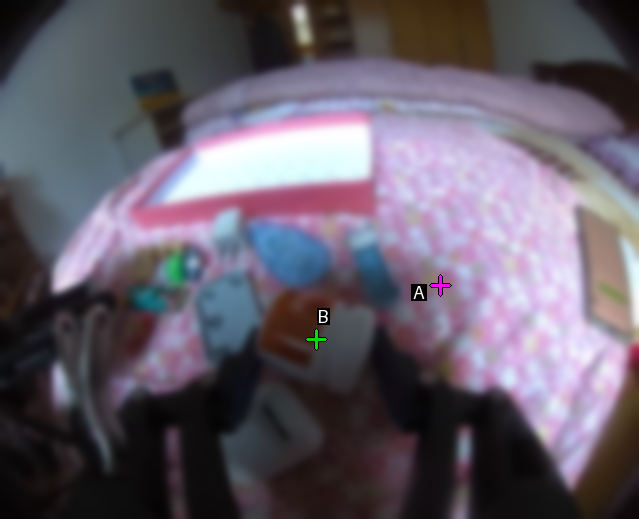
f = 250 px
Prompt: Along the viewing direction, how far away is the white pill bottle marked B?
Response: Approximately 9.4 centimeters

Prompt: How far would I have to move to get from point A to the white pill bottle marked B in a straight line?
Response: Approximately 9.6 centimeters

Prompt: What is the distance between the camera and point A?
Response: Approximately 14.5 centimeters

